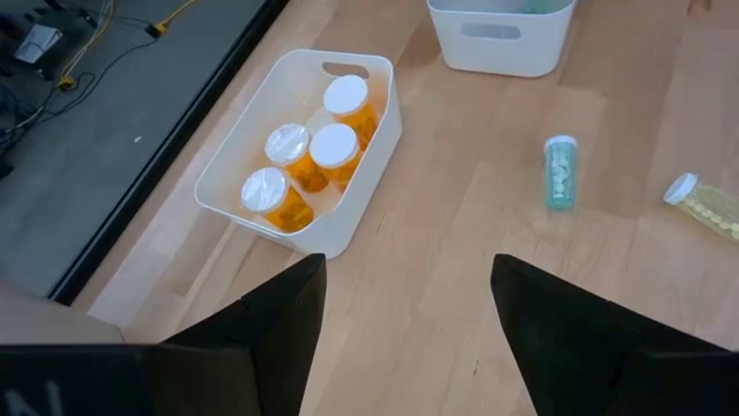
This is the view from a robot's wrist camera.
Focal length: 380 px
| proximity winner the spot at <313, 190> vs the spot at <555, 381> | spot at <555, 381> |
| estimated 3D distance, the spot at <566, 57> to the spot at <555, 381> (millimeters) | 426 |
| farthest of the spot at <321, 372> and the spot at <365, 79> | spot at <365, 79> |
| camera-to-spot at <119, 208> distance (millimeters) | 469 |
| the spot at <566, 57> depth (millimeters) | 405 |
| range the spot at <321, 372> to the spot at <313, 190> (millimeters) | 182 |
